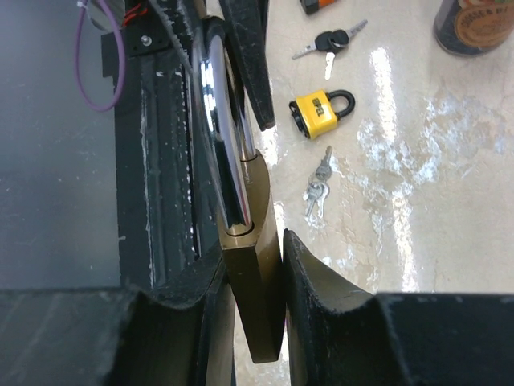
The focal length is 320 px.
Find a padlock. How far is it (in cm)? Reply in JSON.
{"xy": [315, 117], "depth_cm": 34.3}
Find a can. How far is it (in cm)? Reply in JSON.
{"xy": [470, 27], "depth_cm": 28.8}
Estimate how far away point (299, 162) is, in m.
0.374
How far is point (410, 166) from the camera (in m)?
0.340
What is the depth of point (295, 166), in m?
0.375
